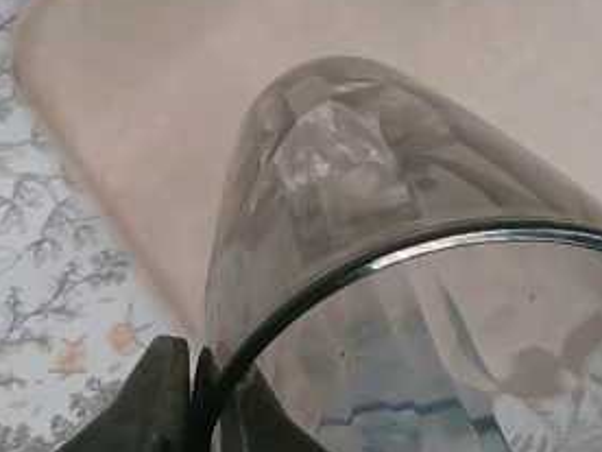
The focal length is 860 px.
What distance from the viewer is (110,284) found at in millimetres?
392

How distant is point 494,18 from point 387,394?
232 millimetres

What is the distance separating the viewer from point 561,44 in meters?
0.371

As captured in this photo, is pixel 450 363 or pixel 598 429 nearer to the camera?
pixel 598 429

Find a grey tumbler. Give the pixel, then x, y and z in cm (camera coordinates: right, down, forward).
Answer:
(424,230), at (1.5, 0.1, 11.2)

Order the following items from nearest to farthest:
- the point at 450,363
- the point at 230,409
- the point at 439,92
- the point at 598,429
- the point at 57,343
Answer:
the point at 230,409 < the point at 598,429 < the point at 450,363 < the point at 439,92 < the point at 57,343

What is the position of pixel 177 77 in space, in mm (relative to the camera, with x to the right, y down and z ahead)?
(-55, -65, 376)

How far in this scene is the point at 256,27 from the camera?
37.2cm

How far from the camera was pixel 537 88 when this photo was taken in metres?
0.373

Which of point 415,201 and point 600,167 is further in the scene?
point 600,167

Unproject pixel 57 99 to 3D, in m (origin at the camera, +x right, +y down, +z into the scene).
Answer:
(-0.110, -0.057, 0.377)

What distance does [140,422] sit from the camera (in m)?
0.101

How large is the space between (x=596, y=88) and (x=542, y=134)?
28 mm

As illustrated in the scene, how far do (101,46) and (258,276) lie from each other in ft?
0.896

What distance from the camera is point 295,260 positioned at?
12.2cm

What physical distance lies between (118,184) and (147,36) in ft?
0.220

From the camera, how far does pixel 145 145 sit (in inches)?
14.95

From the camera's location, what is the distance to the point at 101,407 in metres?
0.399
